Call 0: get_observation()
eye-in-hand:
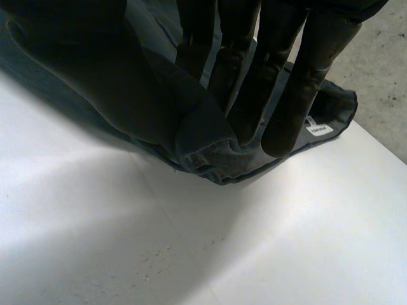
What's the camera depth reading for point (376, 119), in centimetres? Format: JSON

{"estimate_cm": 51.5}

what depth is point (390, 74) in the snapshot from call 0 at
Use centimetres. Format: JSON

{"estimate_cm": 48.9}

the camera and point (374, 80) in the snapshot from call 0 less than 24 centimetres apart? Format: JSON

{"estimate": false}

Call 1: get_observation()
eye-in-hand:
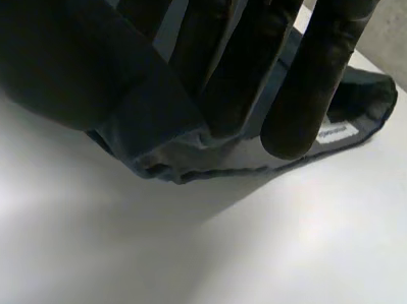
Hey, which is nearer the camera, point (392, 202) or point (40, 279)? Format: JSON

{"estimate": "point (40, 279)"}

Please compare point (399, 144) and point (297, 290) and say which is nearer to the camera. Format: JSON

{"estimate": "point (297, 290)"}

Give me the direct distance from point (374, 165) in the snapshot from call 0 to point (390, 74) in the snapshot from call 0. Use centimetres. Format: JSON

{"estimate_cm": 21.4}

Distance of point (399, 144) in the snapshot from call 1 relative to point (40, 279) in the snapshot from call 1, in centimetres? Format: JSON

{"estimate_cm": 40.4}

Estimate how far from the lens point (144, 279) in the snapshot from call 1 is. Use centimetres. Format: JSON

{"estimate_cm": 24.8}

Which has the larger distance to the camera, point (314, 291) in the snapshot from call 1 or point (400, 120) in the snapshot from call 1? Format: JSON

{"estimate": "point (400, 120) in the snapshot from call 1"}

